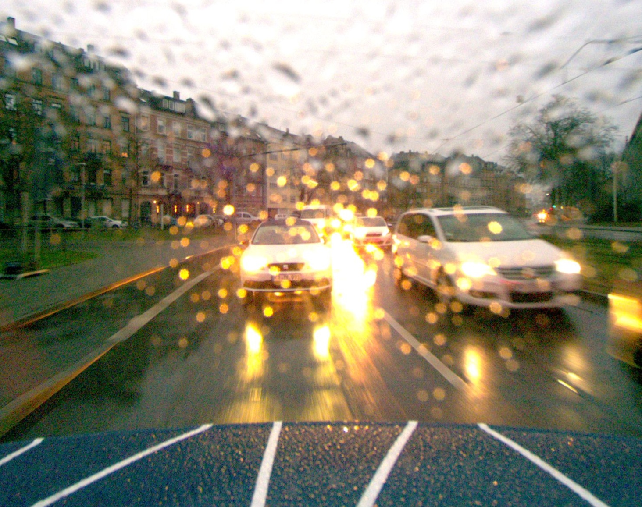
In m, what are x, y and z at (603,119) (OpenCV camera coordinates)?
(35.77, -17.44, 54.42)

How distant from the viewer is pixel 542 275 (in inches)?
230

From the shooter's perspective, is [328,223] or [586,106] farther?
[586,106]

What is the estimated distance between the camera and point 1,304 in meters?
6.86

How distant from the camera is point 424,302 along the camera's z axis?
7832 mm

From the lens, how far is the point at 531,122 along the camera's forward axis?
59993 mm

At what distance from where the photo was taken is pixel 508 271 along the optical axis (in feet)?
19.3

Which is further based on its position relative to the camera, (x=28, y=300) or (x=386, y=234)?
(x=386, y=234)

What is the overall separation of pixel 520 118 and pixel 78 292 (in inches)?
2547

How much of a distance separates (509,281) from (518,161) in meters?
58.5

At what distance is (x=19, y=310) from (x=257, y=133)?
6822 centimetres

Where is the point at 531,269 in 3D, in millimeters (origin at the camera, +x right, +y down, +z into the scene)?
(2871, 189, 5953)

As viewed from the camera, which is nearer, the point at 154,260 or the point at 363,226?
the point at 154,260

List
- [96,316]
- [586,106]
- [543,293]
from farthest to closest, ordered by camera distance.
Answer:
[586,106]
[96,316]
[543,293]

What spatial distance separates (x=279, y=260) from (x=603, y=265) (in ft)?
31.9

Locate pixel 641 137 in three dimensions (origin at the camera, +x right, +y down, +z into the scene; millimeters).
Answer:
(42754, -15877, 57915)

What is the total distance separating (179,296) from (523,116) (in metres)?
62.6

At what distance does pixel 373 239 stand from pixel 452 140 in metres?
10.5

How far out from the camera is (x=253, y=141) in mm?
67685

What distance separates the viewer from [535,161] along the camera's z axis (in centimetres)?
5189

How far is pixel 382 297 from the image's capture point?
8236mm

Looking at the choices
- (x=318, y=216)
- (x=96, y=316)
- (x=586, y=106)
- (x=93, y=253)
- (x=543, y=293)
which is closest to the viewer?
(x=543, y=293)

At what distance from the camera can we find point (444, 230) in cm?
745
